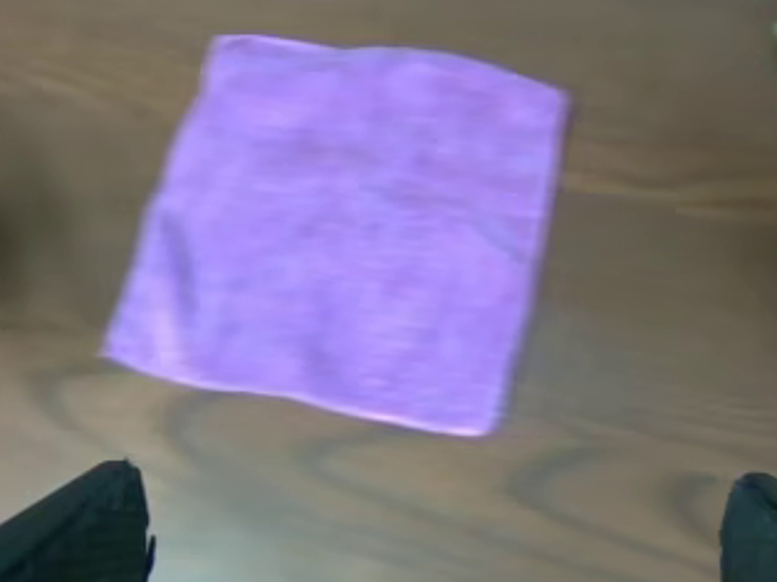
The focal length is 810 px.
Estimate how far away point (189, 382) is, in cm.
54.4
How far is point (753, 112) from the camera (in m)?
0.61
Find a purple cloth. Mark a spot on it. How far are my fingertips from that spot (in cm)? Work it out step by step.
Where the fingertips would meet: pixel (428, 534), depth: about 9.5 cm
Purple cloth: pixel (330, 283), depth: about 56.5 cm
Forward = object depth - fingertip depth = 56.5 - 9.5 = 47.0 cm
Right of the fingertips: about -7.0 cm
Down from the fingertips: about -0.4 cm
Straight-line distance = sqrt(forward^2 + right^2 + down^2) = sqrt(47.0^2 + (-7.0)^2 + (-0.4)^2) = 47.5 cm
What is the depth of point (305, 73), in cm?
64.3
